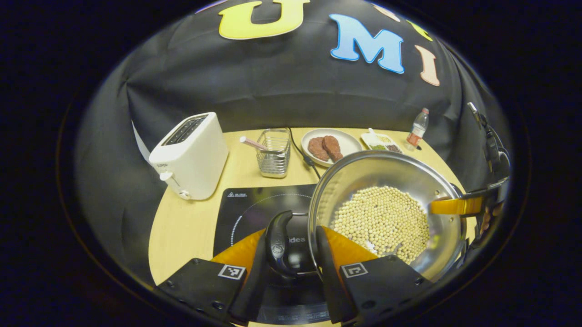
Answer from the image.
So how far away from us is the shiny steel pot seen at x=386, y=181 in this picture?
22.5 cm

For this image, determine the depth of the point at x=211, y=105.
42.9 cm

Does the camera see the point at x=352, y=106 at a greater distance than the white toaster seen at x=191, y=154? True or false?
true

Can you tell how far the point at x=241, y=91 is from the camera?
41.0 cm

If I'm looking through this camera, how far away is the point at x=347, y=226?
18.3 cm

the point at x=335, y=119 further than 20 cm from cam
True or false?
true

